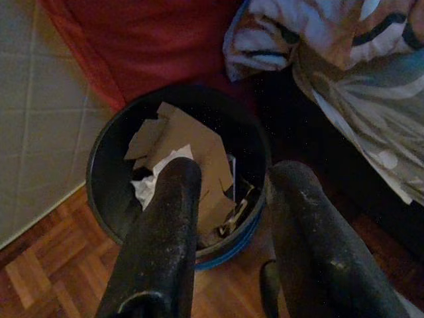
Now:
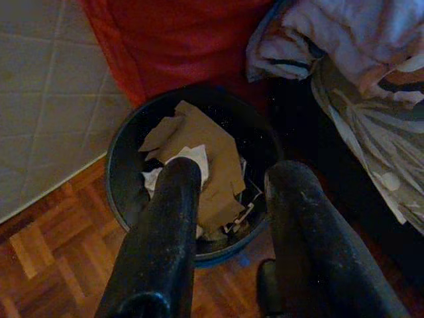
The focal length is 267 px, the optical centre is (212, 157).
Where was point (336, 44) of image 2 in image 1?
[305, 21]
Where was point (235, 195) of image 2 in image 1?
[225, 192]
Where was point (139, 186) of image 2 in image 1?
[129, 197]
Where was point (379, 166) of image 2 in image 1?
[373, 145]
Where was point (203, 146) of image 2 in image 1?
[189, 146]
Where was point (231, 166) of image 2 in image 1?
[219, 164]
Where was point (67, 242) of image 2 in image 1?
[63, 266]
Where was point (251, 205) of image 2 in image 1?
[244, 201]
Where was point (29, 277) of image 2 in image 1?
[26, 307]
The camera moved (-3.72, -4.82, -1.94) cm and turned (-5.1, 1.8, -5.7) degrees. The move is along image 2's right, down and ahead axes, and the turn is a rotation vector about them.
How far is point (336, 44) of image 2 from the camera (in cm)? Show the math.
In image 1: (305, 21)
Lens distortion: small
Corrected for the turn = (305, 21) rotated by (5.1, -1.8, 5.7) degrees = (315, 2)
Parallax in y = 2 − 44 = -42 px
Pixels from centre = 2 − 157 = -155 px
Depth = (focal length × move down − pixels from centre × move ahead) ÷ parallax = (267 × (-4.82) − (-155) × (-1.94)) ÷ (-42) = (-1286.94 − 300.7) ÷ (-42) = -1587.64 ÷ (-42) = 37.8 cm
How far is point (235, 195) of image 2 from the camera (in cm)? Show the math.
In image 1: (225, 192)
Lens distortion: small
Corrected for the turn = (225, 192) rotated by (5.1, -1.8, 5.7) degrees = (214, 169)
Parallax in y = 169 − 195 = -26 px
Pixels from centre = 169 − 157 = 12 px
Depth = (focal length × move down − pixels from centre × move ahead) ÷ parallax = (267 × (-4.82) − 12 × (-1.94)) ÷ (-26) = (-1286.94 − (-23.28)) ÷ (-26) = -1263.66 ÷ (-26) = 48.6 cm
